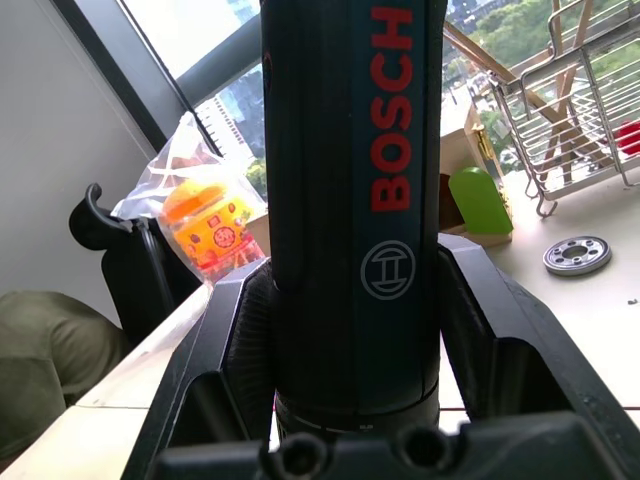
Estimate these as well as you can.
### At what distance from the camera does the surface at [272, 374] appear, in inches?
3

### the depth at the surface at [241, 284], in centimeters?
8

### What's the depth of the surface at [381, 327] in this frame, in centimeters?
7

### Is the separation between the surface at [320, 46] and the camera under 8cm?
yes

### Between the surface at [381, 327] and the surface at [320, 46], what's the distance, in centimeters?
5

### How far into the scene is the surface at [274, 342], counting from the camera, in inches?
3

